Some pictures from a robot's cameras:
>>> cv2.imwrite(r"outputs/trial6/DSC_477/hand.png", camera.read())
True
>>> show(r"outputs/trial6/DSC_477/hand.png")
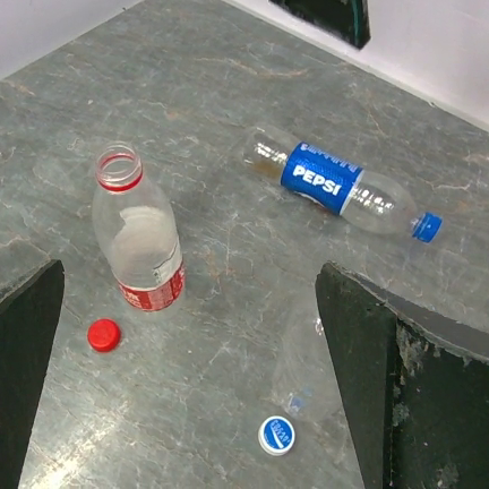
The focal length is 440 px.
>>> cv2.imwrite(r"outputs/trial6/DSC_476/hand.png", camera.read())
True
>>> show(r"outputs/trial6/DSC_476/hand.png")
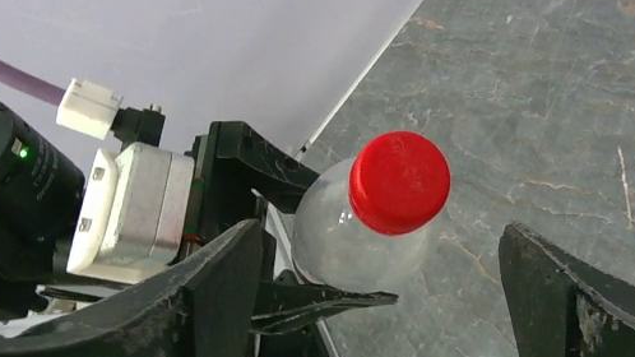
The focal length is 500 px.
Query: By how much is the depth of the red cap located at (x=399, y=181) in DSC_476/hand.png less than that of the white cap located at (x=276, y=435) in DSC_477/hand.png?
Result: 22.1 centimetres
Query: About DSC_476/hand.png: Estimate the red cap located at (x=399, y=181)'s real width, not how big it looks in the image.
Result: 3.2 centimetres
